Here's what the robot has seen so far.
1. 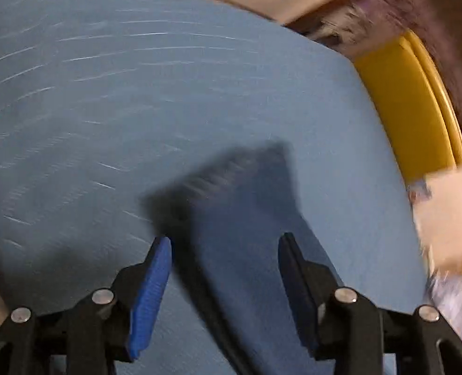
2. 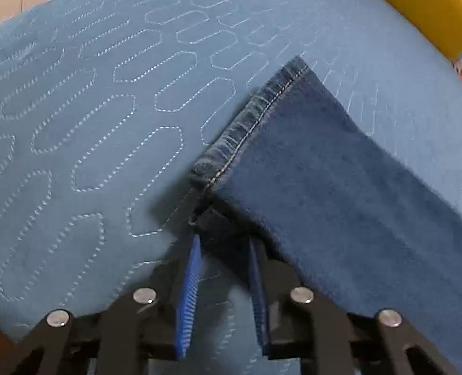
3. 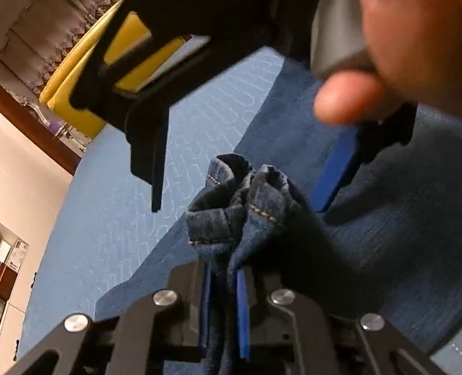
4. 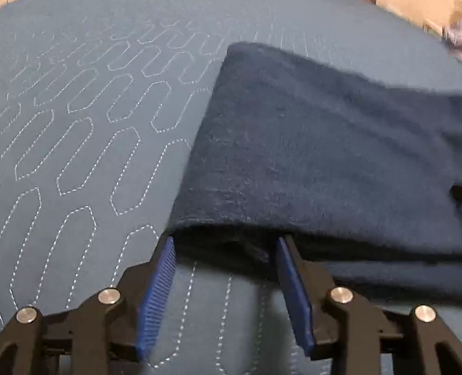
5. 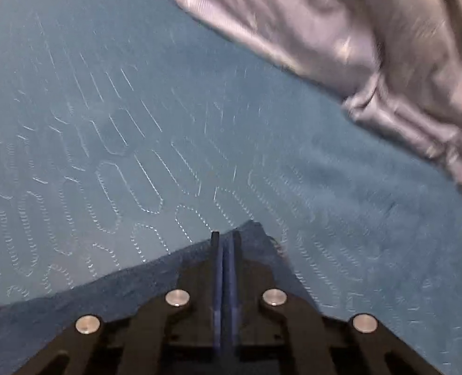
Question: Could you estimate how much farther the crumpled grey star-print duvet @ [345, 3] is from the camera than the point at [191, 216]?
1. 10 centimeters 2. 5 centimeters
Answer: 1. 10 centimeters

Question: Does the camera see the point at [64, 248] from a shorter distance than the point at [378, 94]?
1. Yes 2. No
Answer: 1. Yes

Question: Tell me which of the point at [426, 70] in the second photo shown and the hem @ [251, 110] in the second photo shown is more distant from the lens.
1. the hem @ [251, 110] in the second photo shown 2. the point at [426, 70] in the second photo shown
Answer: 2. the point at [426, 70] in the second photo shown

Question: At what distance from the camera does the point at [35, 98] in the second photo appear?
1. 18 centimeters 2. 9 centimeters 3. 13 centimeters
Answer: 3. 13 centimeters

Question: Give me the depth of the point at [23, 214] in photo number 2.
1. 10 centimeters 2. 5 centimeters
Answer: 1. 10 centimeters

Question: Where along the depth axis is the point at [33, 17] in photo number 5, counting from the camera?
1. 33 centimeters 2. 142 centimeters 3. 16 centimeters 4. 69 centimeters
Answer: 1. 33 centimeters

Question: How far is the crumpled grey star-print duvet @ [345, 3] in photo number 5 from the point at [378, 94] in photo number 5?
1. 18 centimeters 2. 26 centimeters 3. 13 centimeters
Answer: 3. 13 centimeters

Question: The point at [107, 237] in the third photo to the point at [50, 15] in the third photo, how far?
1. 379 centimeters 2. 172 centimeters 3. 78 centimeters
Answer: 1. 379 centimeters

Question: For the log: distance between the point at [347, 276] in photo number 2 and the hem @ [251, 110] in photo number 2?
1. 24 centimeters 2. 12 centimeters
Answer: 2. 12 centimeters

